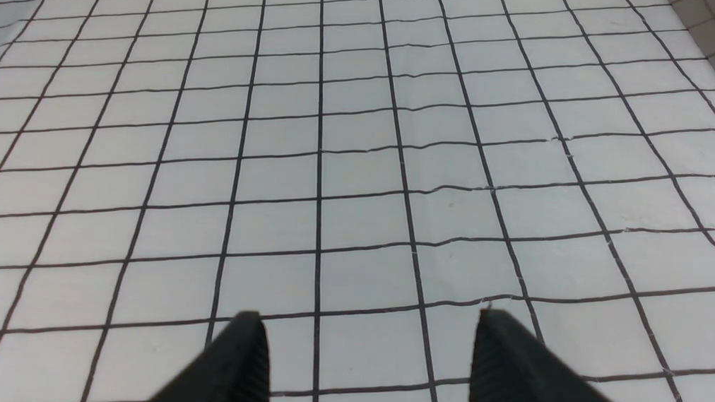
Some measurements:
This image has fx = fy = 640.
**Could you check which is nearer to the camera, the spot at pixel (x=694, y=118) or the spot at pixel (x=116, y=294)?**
spot at pixel (x=116, y=294)

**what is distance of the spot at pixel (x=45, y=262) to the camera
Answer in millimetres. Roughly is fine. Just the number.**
326

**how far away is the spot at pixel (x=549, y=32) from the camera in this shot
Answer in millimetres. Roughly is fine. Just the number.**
468

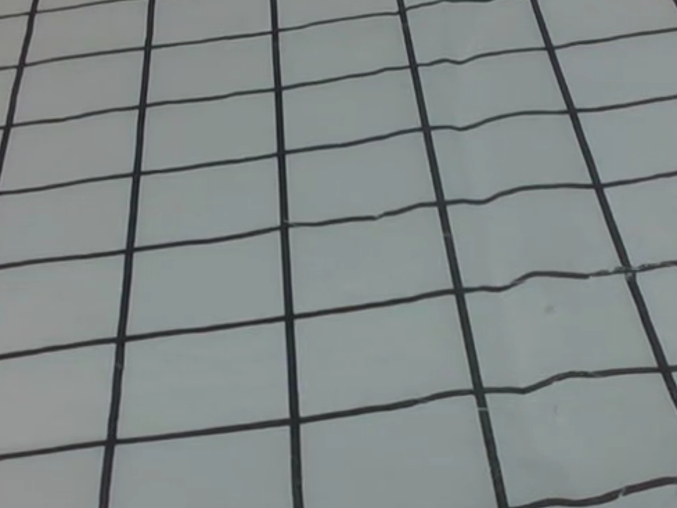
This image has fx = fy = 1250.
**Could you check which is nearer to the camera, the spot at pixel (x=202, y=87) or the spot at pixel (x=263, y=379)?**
spot at pixel (x=263, y=379)

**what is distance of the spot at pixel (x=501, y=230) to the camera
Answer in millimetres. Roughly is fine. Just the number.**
366

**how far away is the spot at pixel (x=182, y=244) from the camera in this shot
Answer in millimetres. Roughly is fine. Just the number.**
382

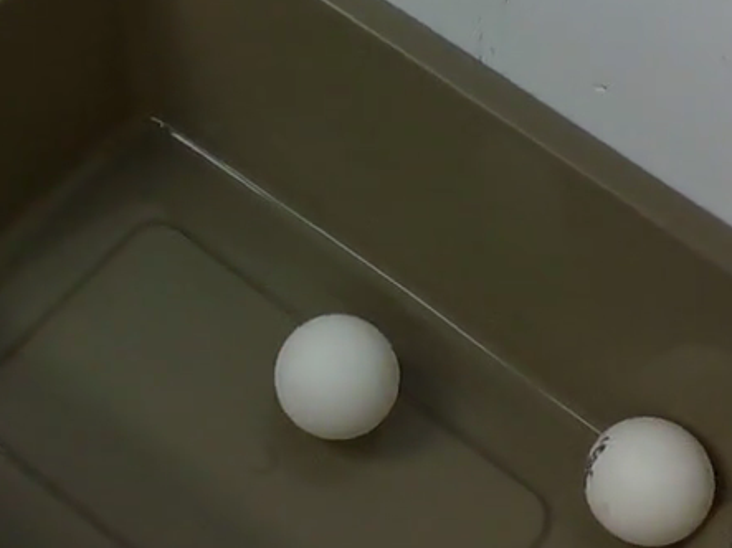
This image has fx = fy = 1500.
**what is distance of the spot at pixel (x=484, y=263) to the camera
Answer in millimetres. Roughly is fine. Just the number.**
507

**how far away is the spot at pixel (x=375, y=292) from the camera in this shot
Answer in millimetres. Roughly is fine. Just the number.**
533

